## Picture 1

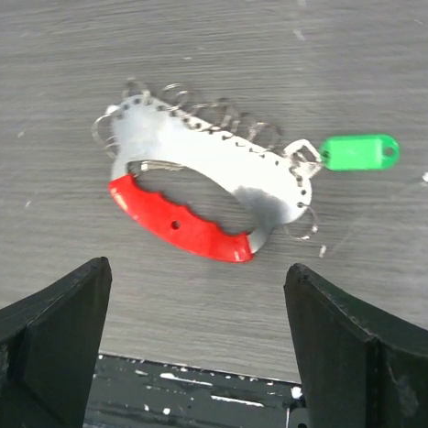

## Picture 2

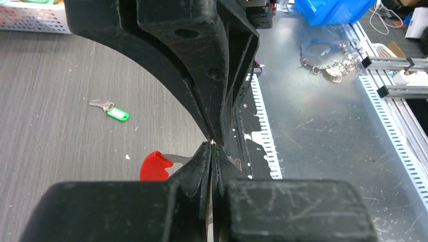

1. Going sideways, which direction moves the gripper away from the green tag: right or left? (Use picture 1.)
Left
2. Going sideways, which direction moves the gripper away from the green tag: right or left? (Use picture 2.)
Right
